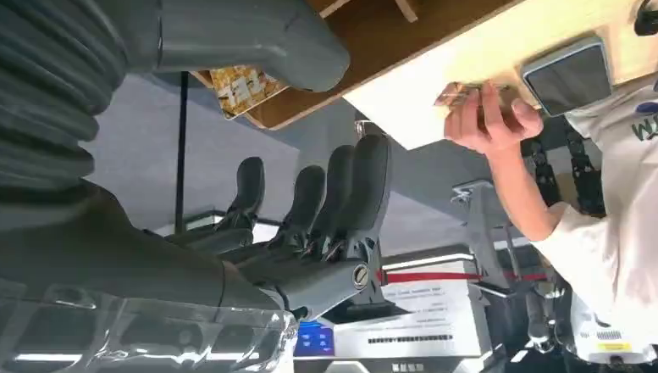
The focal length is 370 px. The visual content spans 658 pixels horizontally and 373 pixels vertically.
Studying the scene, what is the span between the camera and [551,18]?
0.333m

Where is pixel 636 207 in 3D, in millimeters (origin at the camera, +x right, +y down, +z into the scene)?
(559, 38, 641)

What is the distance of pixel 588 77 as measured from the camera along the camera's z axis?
1.348ft

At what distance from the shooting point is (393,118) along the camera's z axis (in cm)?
49.2

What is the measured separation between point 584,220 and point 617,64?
37.2 cm

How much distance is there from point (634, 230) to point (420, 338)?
5675 mm

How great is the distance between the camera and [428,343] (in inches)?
222.43

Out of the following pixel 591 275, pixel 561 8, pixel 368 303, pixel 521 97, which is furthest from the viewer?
pixel 368 303

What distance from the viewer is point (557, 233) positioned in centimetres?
67.9

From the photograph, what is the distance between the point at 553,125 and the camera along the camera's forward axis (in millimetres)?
2099

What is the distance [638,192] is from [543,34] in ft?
1.597

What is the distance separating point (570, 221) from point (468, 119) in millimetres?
414

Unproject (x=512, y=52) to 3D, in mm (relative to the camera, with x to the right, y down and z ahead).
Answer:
(193, -140, 378)

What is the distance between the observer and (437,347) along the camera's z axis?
5.587m

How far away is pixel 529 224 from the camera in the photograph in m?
0.663

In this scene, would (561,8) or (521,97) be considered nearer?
(561,8)

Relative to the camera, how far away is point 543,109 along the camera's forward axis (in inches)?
19.18

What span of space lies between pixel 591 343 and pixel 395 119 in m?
1.676

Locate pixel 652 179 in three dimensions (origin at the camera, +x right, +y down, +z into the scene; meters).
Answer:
(0.586, -0.013, 0.638)

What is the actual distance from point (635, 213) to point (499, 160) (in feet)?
1.090

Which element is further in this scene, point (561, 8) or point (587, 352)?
point (587, 352)

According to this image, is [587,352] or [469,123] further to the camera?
[587,352]

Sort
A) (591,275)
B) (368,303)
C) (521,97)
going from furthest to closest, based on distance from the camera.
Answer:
(368,303)
(591,275)
(521,97)
